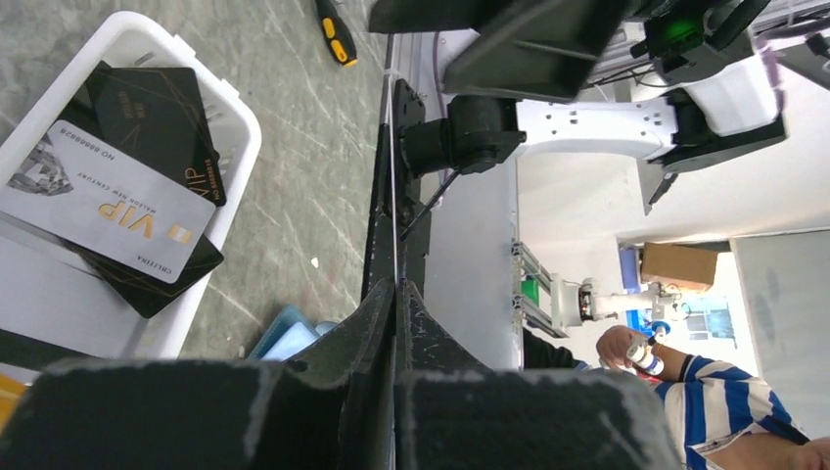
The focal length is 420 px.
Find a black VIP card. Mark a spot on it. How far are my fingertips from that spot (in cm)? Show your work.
Where the fingertips would meet: at (396, 287), depth ≈ 14.9 cm
Black VIP card: at (145, 100), depth ≈ 24.6 cm
Ahead = object depth - fingertip depth = 24.6 - 14.9 = 9.7 cm
Right of the fingertips ≈ -15.2 cm
Down from the fingertips ≈ -9.8 cm
Total distance = sqrt(ahead^2 + right^2 + down^2) = sqrt(9.7^2 + (-15.2)^2 + (-9.8)^2) = 20.5 cm
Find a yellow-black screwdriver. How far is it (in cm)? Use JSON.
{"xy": [336, 29], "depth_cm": 43.3}
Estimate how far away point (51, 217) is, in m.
0.20
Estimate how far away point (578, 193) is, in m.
1.83
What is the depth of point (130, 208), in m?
0.23
